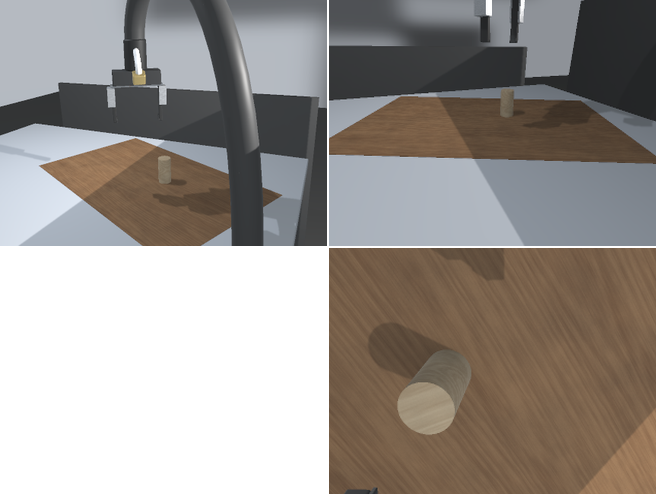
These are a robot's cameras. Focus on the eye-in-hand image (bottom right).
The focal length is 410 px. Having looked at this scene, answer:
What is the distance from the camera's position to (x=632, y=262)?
0.283m

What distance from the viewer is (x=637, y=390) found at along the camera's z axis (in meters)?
0.312

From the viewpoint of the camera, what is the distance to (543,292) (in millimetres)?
296

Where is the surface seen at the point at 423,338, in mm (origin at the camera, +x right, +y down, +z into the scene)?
(-50, -23, 316)

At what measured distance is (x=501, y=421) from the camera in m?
0.332

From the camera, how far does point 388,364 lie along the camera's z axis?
0.326 metres

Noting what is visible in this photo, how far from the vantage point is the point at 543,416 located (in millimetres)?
327

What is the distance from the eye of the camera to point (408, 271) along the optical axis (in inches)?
11.88

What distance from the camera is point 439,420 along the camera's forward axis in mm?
258

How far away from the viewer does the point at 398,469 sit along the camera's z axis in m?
0.356
